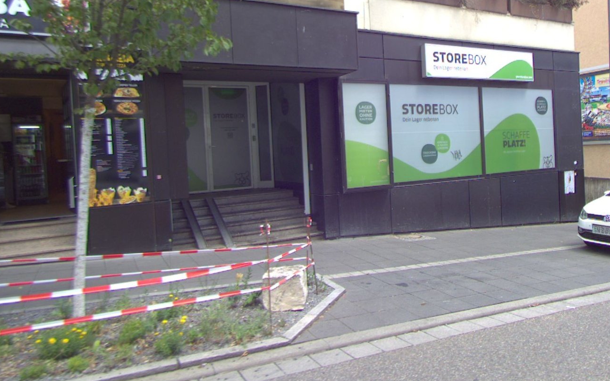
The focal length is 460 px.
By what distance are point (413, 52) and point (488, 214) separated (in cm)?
421

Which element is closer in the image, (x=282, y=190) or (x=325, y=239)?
(x=325, y=239)

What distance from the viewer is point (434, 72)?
33.0ft

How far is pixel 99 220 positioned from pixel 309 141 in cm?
399

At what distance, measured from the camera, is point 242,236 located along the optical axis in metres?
8.98

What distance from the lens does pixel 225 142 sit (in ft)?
37.8

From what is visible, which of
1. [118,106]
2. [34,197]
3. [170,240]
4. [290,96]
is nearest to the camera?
[118,106]

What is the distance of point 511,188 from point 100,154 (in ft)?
30.1

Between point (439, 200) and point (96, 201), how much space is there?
6817 millimetres

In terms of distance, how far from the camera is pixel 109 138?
25.1 ft

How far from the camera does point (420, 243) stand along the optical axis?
27.7 ft

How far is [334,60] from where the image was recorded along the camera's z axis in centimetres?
799

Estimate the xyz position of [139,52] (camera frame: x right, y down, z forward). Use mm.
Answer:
(-1406, -1144, 4135)

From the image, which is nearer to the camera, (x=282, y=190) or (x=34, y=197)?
(x=282, y=190)

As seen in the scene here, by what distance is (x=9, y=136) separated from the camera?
11.4 m

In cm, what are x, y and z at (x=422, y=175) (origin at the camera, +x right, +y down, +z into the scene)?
(263, -32, 1020)

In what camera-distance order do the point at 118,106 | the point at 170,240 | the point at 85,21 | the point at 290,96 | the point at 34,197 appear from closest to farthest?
the point at 85,21 < the point at 118,106 < the point at 170,240 < the point at 290,96 < the point at 34,197

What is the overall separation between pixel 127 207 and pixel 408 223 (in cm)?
556

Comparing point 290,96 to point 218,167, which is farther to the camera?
point 218,167

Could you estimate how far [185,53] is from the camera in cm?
456

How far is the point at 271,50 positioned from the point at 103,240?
386cm

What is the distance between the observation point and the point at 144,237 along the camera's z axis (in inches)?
311

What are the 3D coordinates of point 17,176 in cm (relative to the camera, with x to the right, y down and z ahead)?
(-646, -35, 1142)
